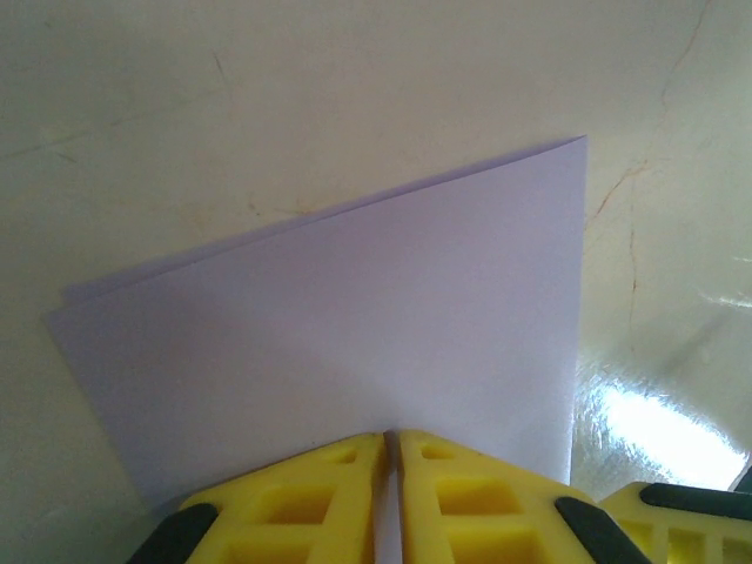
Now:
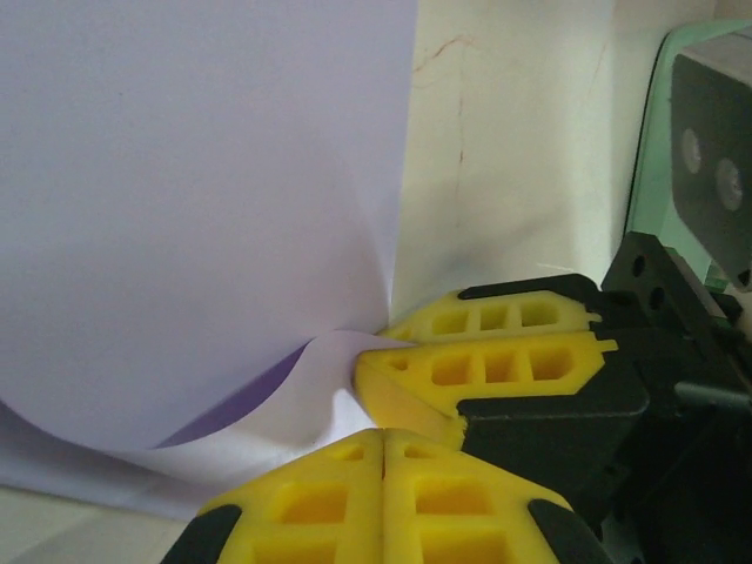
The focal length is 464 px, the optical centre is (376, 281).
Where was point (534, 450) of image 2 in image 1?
out of view
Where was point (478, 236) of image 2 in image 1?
[658, 340]
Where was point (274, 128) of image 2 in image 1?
[436, 384]
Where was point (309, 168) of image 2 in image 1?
[472, 394]
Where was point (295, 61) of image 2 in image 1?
[450, 319]
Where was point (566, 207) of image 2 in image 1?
out of view
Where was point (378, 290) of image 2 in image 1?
[548, 448]
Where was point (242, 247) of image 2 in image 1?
hidden
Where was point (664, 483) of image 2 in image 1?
out of view
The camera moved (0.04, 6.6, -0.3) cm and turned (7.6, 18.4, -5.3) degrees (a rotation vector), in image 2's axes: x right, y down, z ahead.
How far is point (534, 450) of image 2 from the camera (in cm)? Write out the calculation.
Same point in image 1: out of view, so can't triangulate
Depth by eye ~ 10.4 cm
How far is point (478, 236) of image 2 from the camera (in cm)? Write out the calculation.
Same point in image 1: (658, 340)
Lens distortion: small
Corrected for the turn = (658, 340) rotated by (-7.6, -18.4, 5.3) degrees = (478, 410)
Disparity in y = 410 - 236 = 174 px
Pixels from centre = 410 - 281 = 129 px
Depth = (focal length * move down - pixels from centre * move ahead) / disparity = (464 * 6.6 - 129 * (-0.3)) / 174 = (3062.4 - (-38.7)) / 174 = 3101.1 / 174 = 17.8 cm
